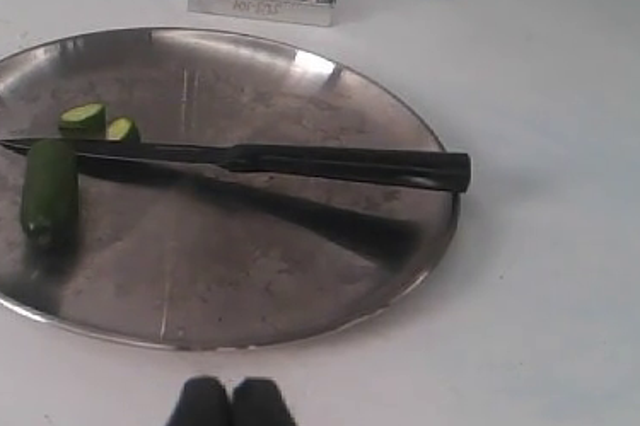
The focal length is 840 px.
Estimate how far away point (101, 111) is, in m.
0.440
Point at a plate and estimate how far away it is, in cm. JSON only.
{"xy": [200, 258], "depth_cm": 36.8}
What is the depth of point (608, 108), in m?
0.510
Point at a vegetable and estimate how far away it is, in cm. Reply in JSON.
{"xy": [48, 195], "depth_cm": 36.7}
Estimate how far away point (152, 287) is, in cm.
35.2
